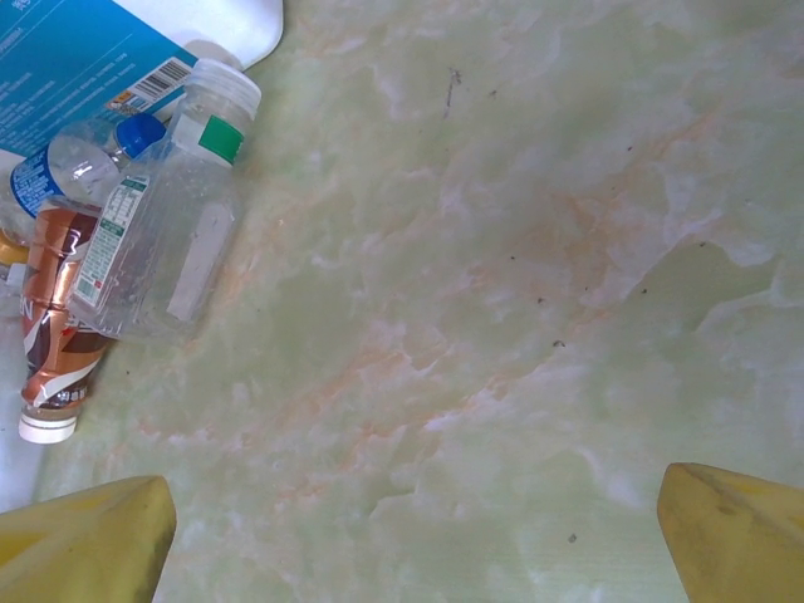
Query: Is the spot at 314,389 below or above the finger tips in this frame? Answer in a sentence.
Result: The spot at 314,389 appears above the finger tips in the frame.
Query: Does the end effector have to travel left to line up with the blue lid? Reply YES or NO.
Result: YES.
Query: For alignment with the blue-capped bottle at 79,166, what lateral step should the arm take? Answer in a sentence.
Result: Lining my fingers up with the blue-capped bottle at 79,166 takes a sideways move of 22.4 centimeters to the left.
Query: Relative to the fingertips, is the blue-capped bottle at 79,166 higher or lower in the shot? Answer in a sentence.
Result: In the shot, the blue-capped bottle at 79,166 appears higher than the fingertips.
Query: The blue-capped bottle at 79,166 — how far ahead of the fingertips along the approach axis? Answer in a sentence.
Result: The along-axis distance from the fingertips to the blue-capped bottle at 79,166 works out to 26.9 centimeters.
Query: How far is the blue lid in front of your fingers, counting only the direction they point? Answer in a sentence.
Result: The forward distance from the fingertips along the gripper's pointing direction to the blue lid is 26.9 centimeters.
